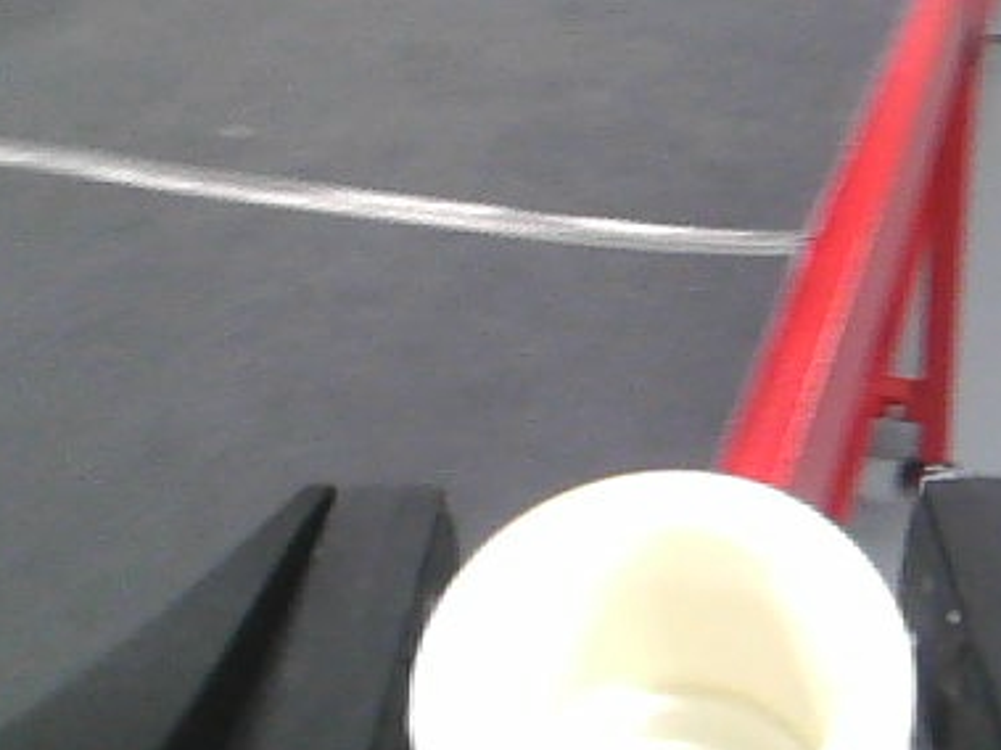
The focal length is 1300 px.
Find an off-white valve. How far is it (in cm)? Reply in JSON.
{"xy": [664, 645], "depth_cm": 14.3}
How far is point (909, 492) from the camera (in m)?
2.13
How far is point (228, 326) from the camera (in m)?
0.68
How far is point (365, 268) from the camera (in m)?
0.72
